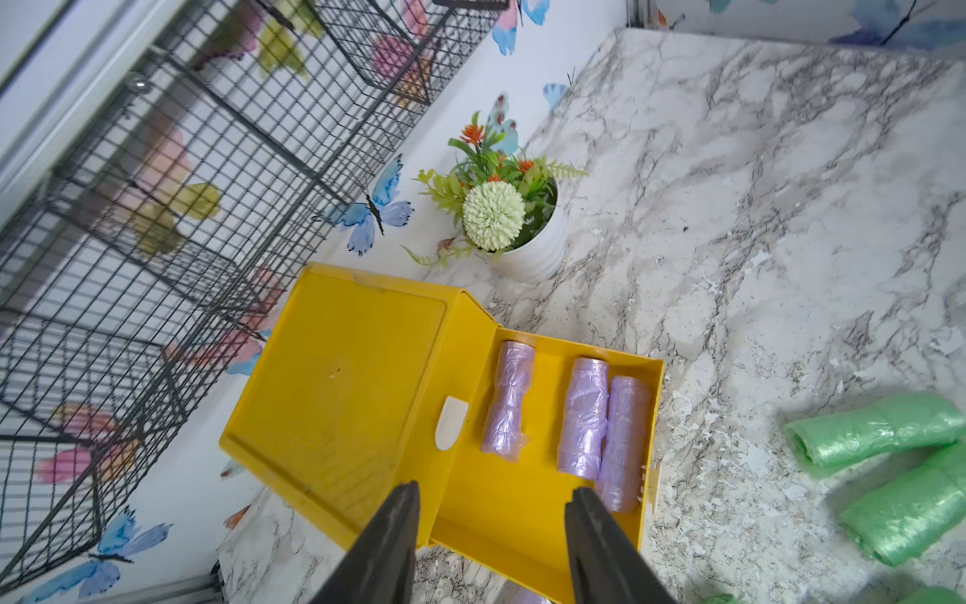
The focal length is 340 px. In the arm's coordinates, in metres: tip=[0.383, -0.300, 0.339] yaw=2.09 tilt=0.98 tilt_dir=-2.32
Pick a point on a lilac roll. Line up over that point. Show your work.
Lilac roll: pixel (504, 439)
Going straight down, the gripper lands at: (609, 485)
Error right in the picture ~ -0.076 m
Error up in the picture ~ 0.038 m
Picture right, in the arm's axes = (cos(yaw), sin(yaw)) = (cos(2.09), sin(2.09)) = (-0.496, 0.868)
Picture up, in the arm's axes = (-sin(yaw), cos(yaw)) = (-0.868, -0.496)
Move = error right * picture right + error up * picture up = -0.076 * (-0.496, 0.868) + 0.038 * (-0.868, -0.496) = (0.005, -0.085) m
Target = tip + move = (0.383, -0.300) + (0.005, -0.085) = (0.388, -0.385) m
Distance to move = sqrt(0.005**2 + (-0.085)**2) = 0.085 m
Lined up before moving (within 0.02 m)? 0.085 >= 0.02, so no
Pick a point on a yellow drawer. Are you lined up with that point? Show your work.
Yellow drawer: pixel (380, 345)
Going straight down, the gripper lands at: (609, 485)
Error right in the picture ~ -0.138 m
Error up in the picture ~ 0.096 m
Picture right, in the arm's axes = (cos(yaw), sin(yaw)) = (cos(2.09), sin(2.09)) = (-0.496, 0.868)
Picture up, in the arm's axes = (-sin(yaw), cos(yaw)) = (-0.868, -0.496)
Move = error right * picture right + error up * picture up = -0.138 * (-0.496, 0.868) + 0.096 * (-0.868, -0.496) = (-0.015, -0.167) m
Target = tip + move = (0.383, -0.300) + (-0.015, -0.167) = (0.368, -0.467) m
Distance to move = sqrt((-0.015)**2 + (-0.167)**2) = 0.168 m
Lined up (within 0.02 m)? 0.168 >= 0.02, so no
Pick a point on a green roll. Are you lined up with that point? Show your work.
Green roll: pixel (836, 441)
Going straight down, the gripper lands at: (609, 485)
Error right in the picture ~ 0.193 m
Error up in the picture ~ 0.033 m
Picture right, in the arm's axes = (cos(yaw), sin(yaw)) = (cos(2.09), sin(2.09)) = (-0.496, 0.868)
Picture up, in the arm's axes = (-sin(yaw), cos(yaw)) = (-0.868, -0.496)
Move = error right * picture right + error up * picture up = 0.193 * (-0.496, 0.868) + 0.033 * (-0.868, -0.496) = (-0.124, 0.151) m
Target = tip + move = (0.383, -0.300) + (-0.124, 0.151) = (0.259, -0.149) m
Distance to move = sqrt((-0.124)**2 + 0.151**2) = 0.195 m
Lined up (within 0.02 m)? 0.195 >= 0.02, so no
